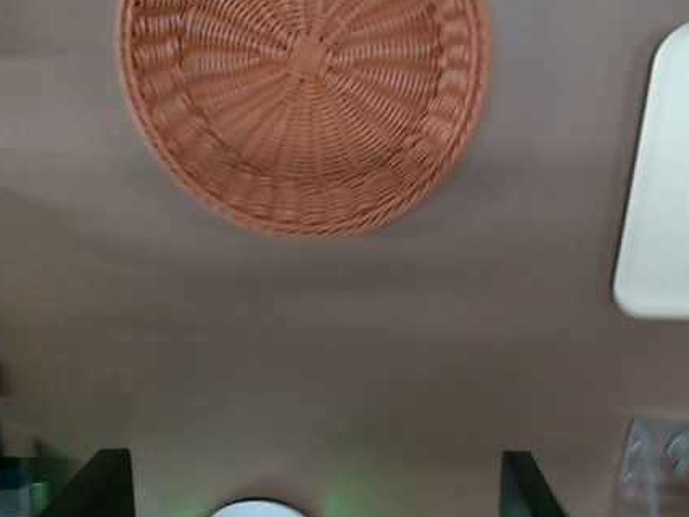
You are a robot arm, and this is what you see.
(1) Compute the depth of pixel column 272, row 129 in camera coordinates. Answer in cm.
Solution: 55.3 centimetres.
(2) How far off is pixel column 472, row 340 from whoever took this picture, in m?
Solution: 0.625 metres.
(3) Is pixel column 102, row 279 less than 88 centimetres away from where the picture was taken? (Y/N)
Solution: Y.
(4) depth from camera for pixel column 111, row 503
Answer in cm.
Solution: 13.8 centimetres.
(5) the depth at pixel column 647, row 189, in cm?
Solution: 55.1 centimetres.
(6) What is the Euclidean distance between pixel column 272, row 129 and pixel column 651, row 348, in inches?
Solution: 16.8 inches.
